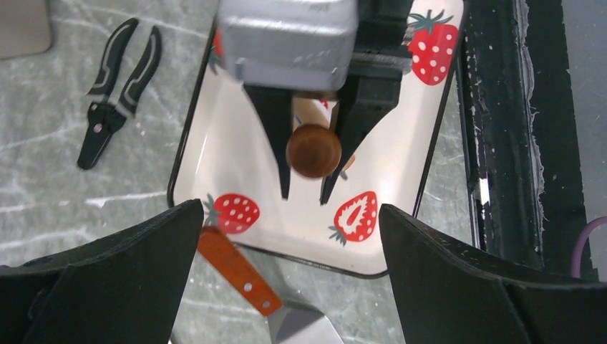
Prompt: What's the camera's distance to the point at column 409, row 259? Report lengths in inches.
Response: 4 in

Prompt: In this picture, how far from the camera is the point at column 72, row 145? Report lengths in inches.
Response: 13 in

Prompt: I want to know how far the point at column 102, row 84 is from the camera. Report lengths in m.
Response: 0.33 m

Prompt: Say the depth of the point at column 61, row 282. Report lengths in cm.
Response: 6 cm

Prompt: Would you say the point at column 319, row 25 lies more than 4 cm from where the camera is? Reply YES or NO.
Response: YES

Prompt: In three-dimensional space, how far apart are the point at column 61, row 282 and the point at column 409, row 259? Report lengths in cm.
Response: 10 cm

